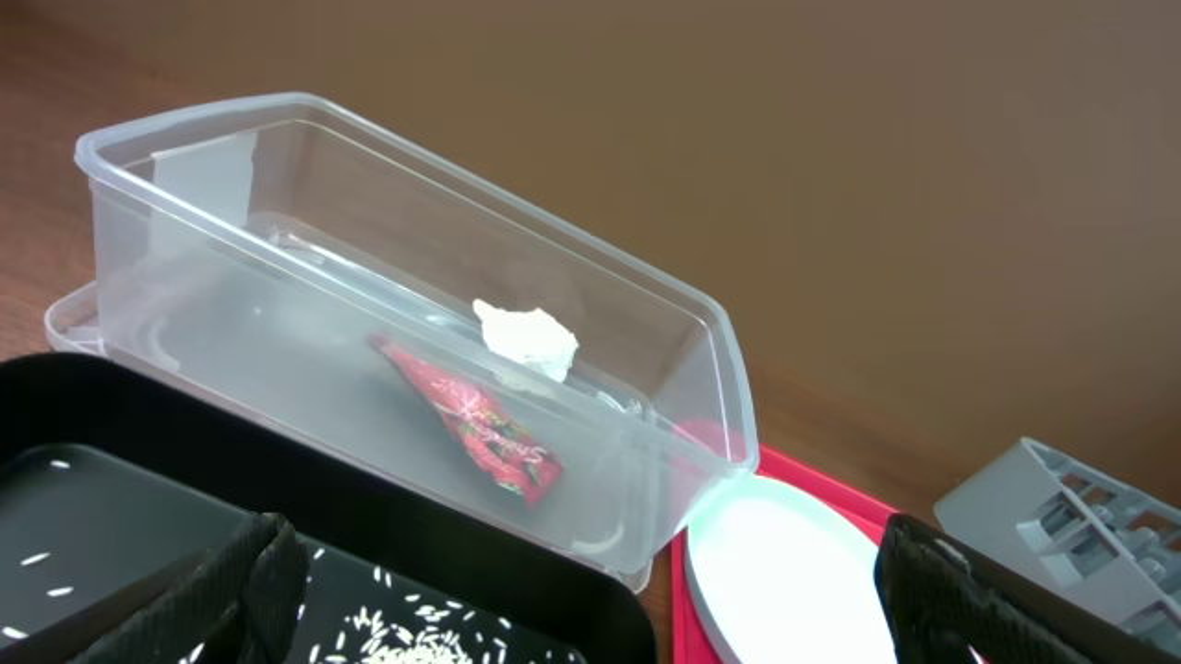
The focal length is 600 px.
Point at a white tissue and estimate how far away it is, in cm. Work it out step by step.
Location: (526, 338)
Endpoints: (475, 311), (572, 356)
Apparent size = √((572 − 475)² + (356 − 311)²) = 107 px
Real size ≈ 6.8 cm
Depth = focal length × real size / apparent size = 600 × 6.8 / 107 = 38.1 cm
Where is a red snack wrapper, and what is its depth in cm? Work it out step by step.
Location: (510, 458)
Endpoints: (392, 341), (547, 491)
Apparent size = √((547 − 392)² + (491 − 341)²) = 216 px
Real size ≈ 10.0 cm
Depth = focal length × real size / apparent size = 600 × 10.0 / 216 = 27.8 cm
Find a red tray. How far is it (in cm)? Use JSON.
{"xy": [868, 513], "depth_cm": 47.8}
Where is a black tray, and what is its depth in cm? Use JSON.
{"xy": [174, 463], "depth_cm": 24.4}
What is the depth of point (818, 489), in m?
0.472
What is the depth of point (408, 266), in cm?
42.4
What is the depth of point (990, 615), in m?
0.068
